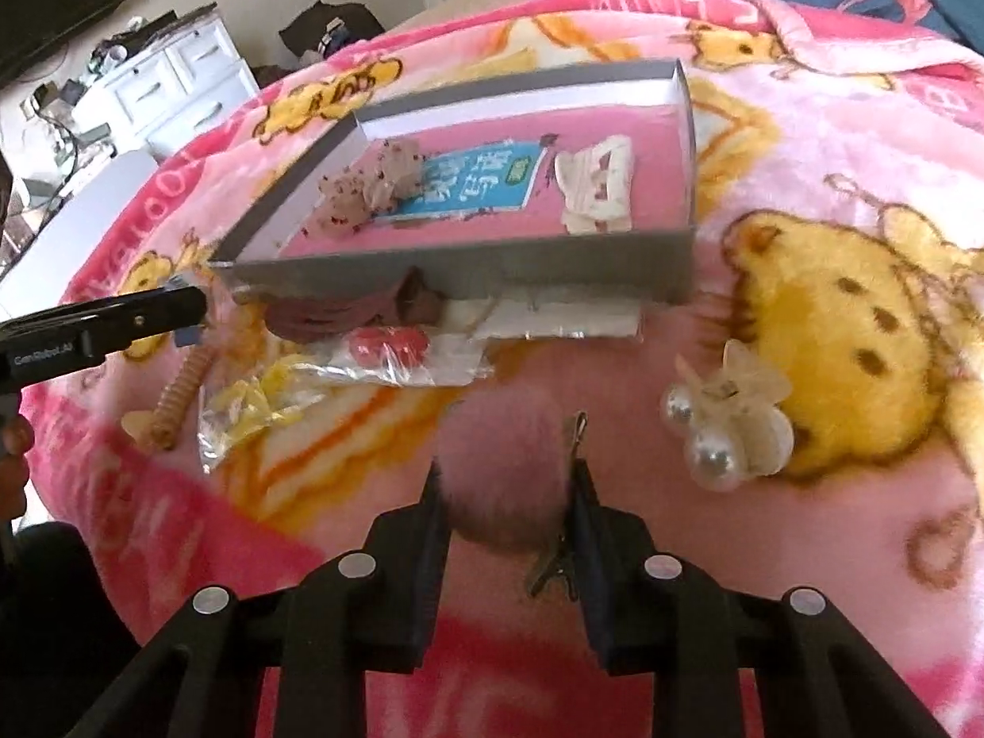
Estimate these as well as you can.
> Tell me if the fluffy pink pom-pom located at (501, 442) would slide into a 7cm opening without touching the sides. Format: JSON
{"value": true}
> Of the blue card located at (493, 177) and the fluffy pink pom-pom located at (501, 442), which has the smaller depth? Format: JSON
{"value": "fluffy pink pom-pom"}
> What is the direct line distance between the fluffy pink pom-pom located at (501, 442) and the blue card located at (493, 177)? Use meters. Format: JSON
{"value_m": 0.246}
